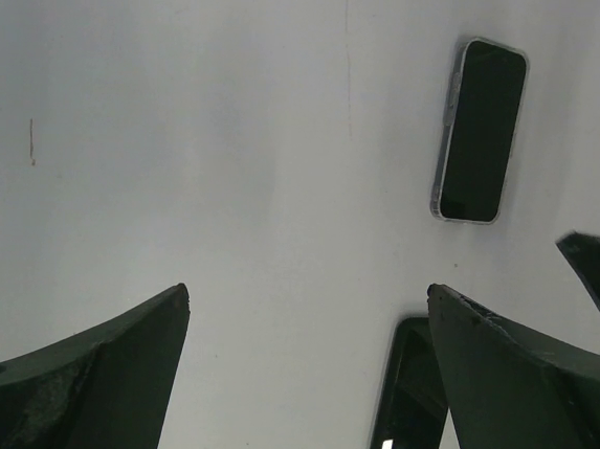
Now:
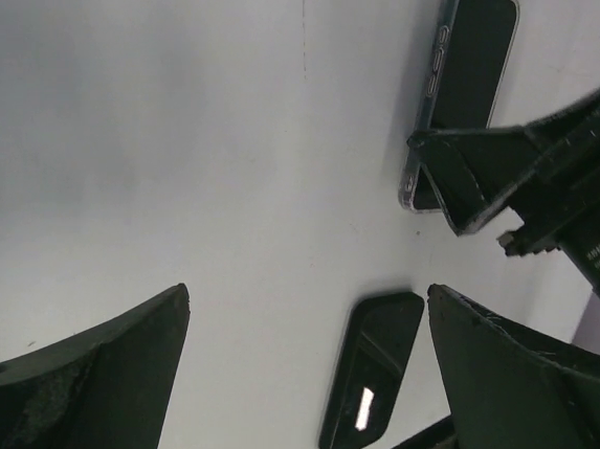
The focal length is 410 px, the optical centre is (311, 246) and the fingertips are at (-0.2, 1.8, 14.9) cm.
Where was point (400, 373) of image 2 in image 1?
[443, 411]
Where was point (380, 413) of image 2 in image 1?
[428, 438]
